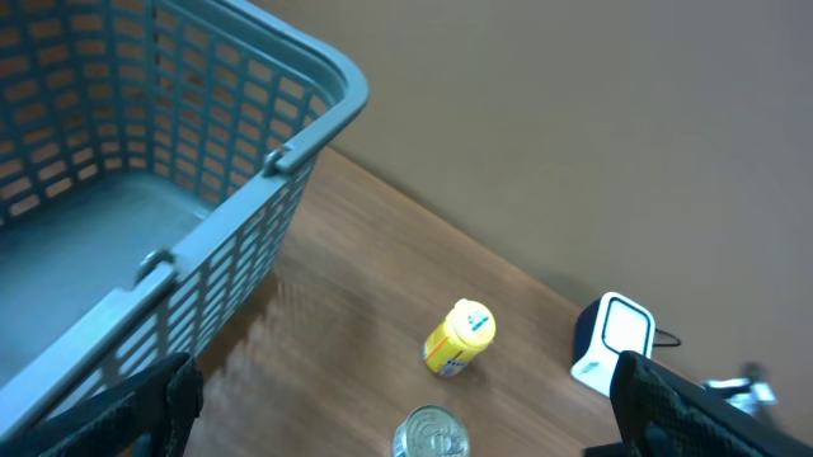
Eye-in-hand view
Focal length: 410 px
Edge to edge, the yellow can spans 48 mm.
